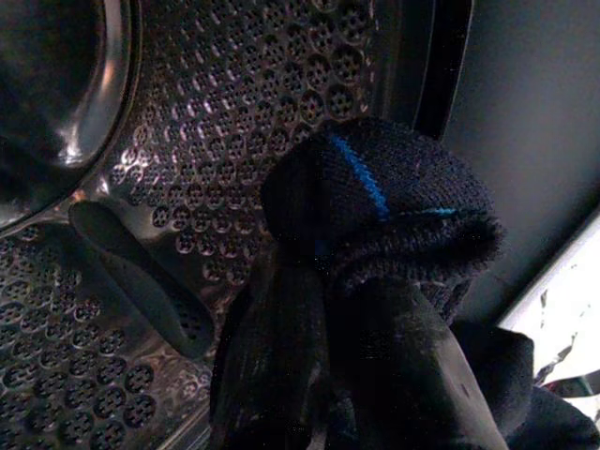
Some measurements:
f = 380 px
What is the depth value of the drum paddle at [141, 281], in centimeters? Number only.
36.7
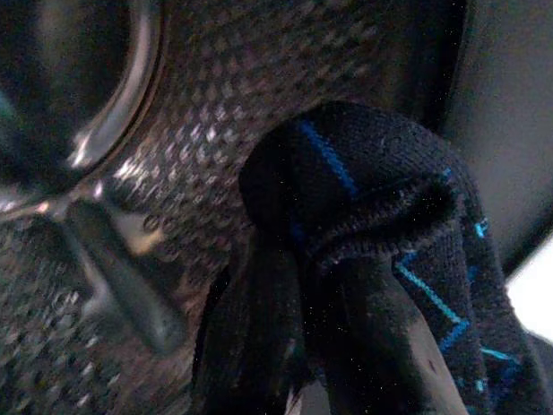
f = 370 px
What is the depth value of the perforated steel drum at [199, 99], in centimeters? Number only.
39.4
